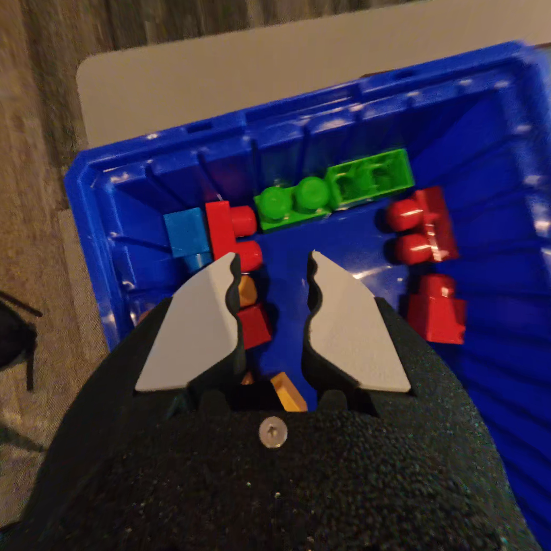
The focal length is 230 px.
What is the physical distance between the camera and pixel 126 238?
13.9cm

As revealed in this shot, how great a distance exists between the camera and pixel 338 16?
0.754 feet

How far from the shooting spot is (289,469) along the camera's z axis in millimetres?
44

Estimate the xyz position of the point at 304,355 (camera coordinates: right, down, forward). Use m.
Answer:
(0.009, 0.026, 0.075)

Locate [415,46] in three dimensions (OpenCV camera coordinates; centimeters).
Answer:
(13.9, -22.8, 23.0)

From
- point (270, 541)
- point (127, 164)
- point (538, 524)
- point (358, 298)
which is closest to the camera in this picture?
point (270, 541)

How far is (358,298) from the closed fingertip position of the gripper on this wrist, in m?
0.064

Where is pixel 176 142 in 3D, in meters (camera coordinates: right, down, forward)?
(-0.055, -0.074, 0.129)

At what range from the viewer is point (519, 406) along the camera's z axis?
0.593 ft

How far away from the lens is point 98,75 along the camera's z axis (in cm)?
22.6

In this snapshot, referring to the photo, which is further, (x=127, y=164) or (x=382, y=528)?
(x=127, y=164)

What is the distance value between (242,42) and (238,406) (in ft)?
1.135

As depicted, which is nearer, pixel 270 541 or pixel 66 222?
pixel 270 541

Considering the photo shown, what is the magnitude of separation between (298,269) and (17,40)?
5.453 ft

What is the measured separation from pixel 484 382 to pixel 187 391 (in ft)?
0.871

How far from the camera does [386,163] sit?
0.652 ft

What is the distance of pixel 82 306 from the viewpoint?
0.979 meters

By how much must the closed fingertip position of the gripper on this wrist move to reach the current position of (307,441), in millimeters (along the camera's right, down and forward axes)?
(7, 46, -95)

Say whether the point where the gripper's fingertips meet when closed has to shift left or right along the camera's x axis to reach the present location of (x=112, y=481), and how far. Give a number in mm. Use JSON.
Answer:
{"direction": "left", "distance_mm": 29}

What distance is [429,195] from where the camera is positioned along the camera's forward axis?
0.199 metres

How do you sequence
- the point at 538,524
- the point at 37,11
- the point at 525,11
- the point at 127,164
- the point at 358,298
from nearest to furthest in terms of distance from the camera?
the point at 358,298
the point at 127,164
the point at 538,524
the point at 525,11
the point at 37,11

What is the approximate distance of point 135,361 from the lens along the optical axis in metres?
0.067

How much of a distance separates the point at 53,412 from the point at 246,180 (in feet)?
4.538

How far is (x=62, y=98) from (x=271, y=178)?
4.514ft

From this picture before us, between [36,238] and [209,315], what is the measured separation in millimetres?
1340

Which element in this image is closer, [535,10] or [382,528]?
[382,528]

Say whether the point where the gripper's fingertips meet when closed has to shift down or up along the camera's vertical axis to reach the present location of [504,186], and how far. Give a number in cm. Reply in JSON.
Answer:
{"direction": "up", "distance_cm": 4.8}
